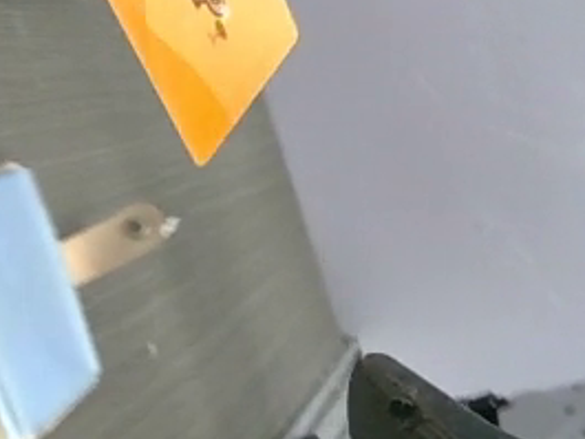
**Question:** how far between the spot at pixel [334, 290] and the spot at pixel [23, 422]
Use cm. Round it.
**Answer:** ~52 cm

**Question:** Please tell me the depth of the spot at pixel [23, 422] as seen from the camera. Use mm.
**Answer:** ~343 mm

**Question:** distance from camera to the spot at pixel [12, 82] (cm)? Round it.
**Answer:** ~42 cm

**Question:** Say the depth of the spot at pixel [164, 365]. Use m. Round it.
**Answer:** ~0.49 m

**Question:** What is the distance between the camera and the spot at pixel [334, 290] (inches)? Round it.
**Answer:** ~33 in

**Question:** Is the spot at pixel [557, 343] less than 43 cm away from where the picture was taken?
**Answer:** no

